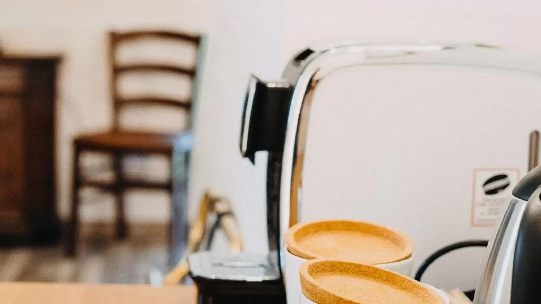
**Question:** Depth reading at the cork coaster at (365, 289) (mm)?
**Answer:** 822 millimeters

